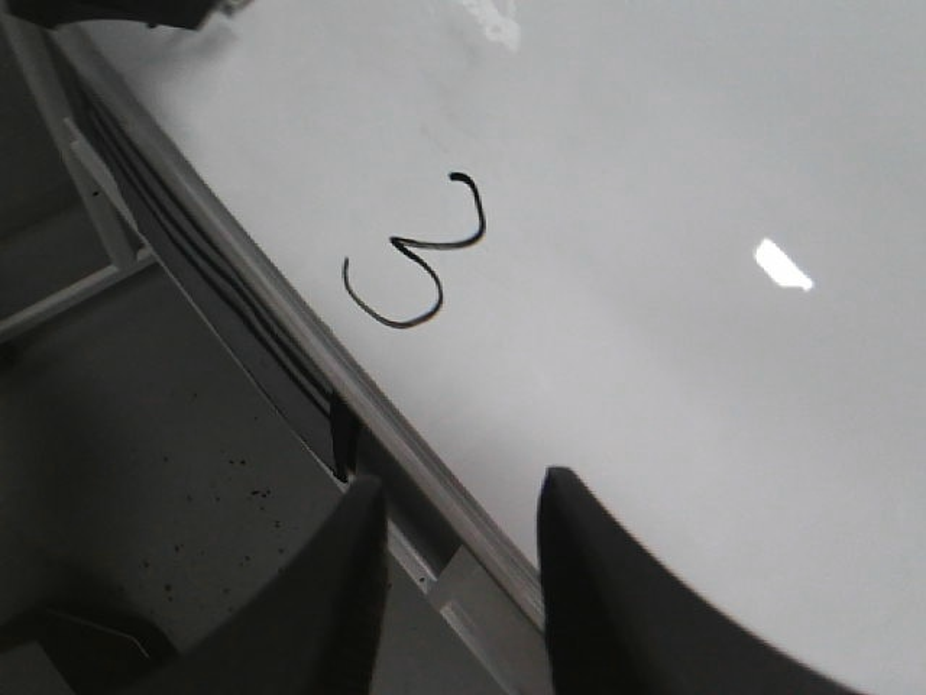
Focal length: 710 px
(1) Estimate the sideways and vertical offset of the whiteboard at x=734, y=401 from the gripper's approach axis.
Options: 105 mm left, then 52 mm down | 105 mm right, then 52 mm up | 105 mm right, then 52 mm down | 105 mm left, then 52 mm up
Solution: 105 mm right, then 52 mm down
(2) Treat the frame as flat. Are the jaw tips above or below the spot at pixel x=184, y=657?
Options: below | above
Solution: above
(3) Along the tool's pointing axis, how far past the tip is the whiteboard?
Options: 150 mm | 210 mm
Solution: 150 mm
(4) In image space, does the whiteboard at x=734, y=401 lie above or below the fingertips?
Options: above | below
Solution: above
